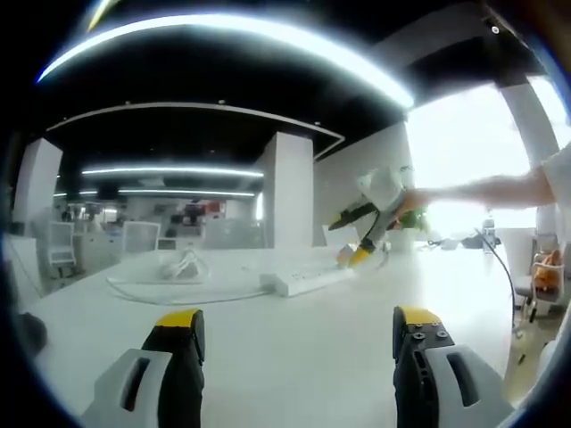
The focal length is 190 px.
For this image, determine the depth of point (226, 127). 3065 mm
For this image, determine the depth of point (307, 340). 162 mm
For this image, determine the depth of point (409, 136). 2069 mm
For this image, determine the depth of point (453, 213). 1572 mm
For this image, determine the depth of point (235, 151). 3907 mm
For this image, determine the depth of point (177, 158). 3755 mm
